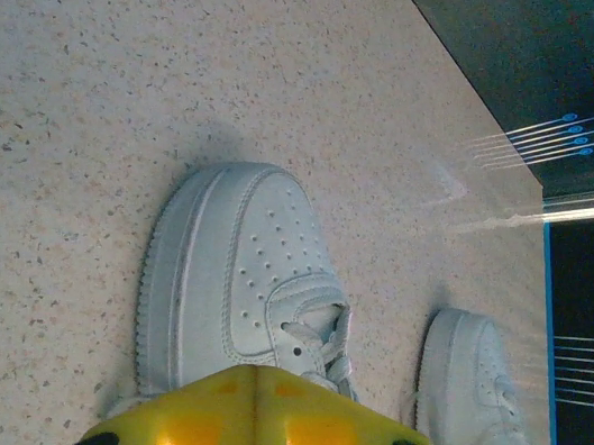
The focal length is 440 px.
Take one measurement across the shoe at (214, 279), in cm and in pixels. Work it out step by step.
Actual size ≈ 9.8 cm
Opposite edges: (142, 278), (338, 282)
Apparent size = √((338 − 142)² + (282 − 278)²) = 196 px
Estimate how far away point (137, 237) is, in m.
0.223
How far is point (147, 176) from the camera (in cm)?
23.1
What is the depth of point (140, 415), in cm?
6.9
